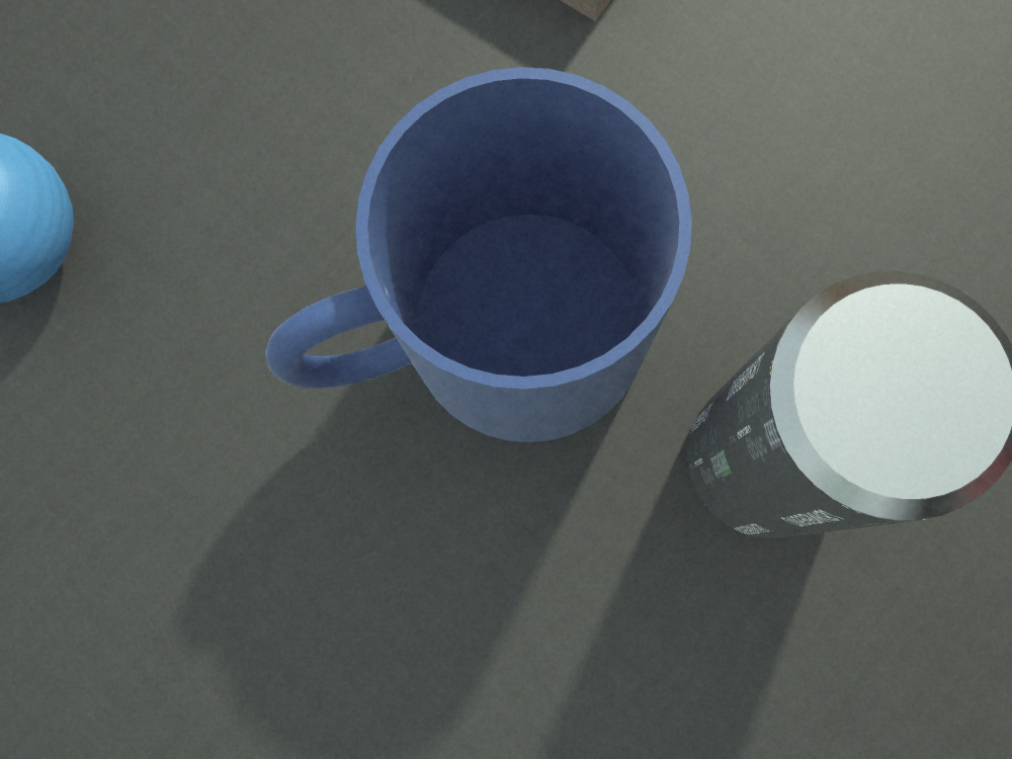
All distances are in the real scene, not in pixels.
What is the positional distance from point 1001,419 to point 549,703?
0.178 metres

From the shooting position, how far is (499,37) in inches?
14.73

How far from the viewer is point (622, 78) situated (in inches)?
14.56

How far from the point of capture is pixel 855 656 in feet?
1.086

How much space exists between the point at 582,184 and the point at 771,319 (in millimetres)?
85

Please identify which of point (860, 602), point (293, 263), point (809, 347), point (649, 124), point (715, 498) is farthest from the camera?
point (293, 263)

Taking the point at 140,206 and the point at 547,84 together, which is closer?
the point at 547,84

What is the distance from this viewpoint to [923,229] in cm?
35.6

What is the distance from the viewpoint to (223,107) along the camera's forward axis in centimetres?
37.3

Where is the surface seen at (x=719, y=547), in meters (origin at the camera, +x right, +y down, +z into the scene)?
(0.070, 0.055, 0.339)

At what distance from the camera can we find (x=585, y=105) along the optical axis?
0.869 feet

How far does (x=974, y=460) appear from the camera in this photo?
8.22 inches

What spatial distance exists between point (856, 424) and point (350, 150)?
222 mm

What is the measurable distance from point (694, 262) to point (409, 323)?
0.336 feet

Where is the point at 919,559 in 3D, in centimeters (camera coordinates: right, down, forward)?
(13.5, 5.9, 33.6)

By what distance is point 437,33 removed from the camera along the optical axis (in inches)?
14.78

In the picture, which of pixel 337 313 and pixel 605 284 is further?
pixel 605 284
